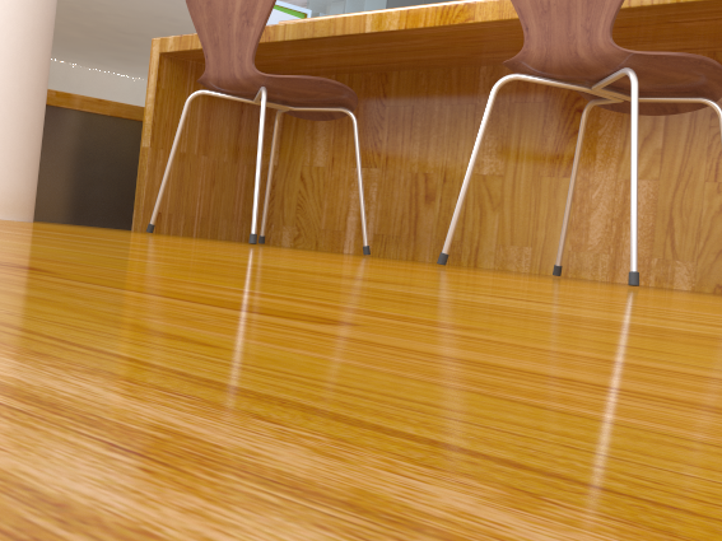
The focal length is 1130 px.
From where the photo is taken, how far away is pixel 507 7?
2.47m

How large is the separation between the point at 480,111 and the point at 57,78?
1326 centimetres

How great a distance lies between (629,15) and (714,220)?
21.7 inches

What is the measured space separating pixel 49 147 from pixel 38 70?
2.51 ft

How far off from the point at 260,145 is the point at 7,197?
0.64m

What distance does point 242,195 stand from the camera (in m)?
3.70

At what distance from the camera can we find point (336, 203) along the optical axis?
348 centimetres

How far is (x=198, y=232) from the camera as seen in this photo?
3589mm

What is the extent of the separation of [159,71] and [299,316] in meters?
3.24

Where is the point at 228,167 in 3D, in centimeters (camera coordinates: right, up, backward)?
(-43, 34, -365)

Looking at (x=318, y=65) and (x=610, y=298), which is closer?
(x=610, y=298)

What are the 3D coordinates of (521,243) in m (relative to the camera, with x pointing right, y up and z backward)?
(0.42, 0.07, -2.97)

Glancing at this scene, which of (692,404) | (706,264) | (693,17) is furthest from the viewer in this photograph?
(706,264)

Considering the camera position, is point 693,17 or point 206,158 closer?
point 693,17

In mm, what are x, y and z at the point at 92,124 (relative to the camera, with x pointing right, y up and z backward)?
(-857, 467, -3570)

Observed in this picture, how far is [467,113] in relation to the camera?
312cm

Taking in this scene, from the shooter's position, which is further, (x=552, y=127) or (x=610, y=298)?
(x=552, y=127)

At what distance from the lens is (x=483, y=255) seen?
10.0 ft

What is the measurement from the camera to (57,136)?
137 inches

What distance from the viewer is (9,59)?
2.64 m

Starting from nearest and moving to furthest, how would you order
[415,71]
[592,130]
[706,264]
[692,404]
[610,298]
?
1. [692,404]
2. [610,298]
3. [706,264]
4. [592,130]
5. [415,71]

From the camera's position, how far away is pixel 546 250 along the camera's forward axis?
291 cm

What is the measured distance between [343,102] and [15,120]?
790mm
